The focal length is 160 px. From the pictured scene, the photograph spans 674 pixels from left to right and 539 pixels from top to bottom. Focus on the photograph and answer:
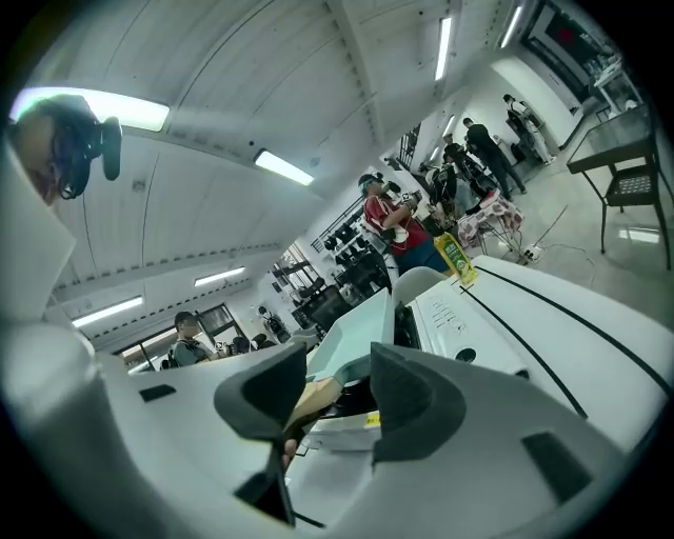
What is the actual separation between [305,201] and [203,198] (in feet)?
7.27

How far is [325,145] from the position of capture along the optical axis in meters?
2.31

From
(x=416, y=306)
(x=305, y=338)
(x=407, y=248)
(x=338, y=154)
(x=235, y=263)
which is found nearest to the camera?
(x=416, y=306)

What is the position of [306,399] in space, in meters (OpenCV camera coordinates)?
(-0.029, 0.129, 0.128)

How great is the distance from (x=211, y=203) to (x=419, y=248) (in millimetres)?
2552

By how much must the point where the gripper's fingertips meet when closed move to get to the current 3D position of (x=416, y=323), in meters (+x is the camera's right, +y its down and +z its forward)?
(0.142, 0.042, 0.139)

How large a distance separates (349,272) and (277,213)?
2052 mm

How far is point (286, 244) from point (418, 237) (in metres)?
3.81

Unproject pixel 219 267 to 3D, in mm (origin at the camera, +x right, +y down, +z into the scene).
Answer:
(-2490, 1, 2937)

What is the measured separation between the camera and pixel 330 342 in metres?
0.33

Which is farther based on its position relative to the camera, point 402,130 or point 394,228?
point 402,130

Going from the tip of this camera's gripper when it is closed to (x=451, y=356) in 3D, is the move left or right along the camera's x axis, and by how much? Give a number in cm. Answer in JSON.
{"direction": "right", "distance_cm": 13.1}

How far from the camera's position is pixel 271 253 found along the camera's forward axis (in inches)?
165.27

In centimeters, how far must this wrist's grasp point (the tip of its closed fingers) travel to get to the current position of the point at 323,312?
170.5

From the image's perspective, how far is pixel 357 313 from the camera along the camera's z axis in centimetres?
35.8

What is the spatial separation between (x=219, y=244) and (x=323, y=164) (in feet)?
8.16

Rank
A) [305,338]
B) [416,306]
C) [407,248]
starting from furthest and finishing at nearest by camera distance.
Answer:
[305,338] > [407,248] > [416,306]

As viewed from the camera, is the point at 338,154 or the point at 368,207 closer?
the point at 368,207

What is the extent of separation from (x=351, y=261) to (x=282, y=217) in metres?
2.15

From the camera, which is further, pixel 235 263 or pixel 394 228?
pixel 235 263

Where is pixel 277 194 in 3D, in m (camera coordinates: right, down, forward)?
(-1.064, -1.321, 2.607)

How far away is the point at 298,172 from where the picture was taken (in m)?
2.00

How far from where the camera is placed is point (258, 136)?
1439mm

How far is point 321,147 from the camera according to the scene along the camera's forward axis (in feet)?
7.52

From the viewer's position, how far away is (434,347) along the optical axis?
16.9 cm

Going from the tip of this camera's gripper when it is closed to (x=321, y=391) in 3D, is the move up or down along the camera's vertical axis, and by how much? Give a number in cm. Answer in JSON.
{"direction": "down", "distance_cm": 7.6}

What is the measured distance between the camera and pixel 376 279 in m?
2.19
